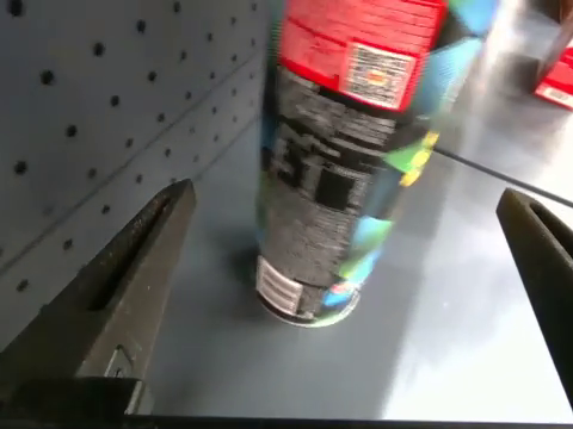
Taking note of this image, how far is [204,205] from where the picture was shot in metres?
0.256

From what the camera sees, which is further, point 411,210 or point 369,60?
point 411,210

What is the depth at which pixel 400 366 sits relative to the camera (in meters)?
0.204

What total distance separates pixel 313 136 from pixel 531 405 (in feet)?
0.634

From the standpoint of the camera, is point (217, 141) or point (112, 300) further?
point (217, 141)

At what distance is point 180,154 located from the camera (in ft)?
0.789

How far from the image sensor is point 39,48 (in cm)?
13.4

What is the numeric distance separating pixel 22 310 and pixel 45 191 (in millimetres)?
57

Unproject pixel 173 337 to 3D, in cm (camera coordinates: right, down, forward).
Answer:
(-5.6, 6.2, 20.0)

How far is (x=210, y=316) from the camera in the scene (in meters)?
0.209

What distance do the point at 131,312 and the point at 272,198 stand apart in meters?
0.074

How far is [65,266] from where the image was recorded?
0.621 feet

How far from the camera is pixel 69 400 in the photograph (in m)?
0.063

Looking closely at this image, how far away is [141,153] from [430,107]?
15.3 cm

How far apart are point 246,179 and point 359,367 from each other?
0.146 metres

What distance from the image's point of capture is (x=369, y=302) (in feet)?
0.739

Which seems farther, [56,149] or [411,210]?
[411,210]

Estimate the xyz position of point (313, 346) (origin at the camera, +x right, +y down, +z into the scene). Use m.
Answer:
(0.015, 0.070, 0.205)

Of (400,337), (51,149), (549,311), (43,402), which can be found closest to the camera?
(43,402)

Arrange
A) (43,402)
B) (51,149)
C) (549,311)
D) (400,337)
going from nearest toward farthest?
(43,402)
(549,311)
(51,149)
(400,337)

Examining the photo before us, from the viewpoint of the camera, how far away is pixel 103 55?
0.157m

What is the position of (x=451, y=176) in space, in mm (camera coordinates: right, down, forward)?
(132, -30, 303)
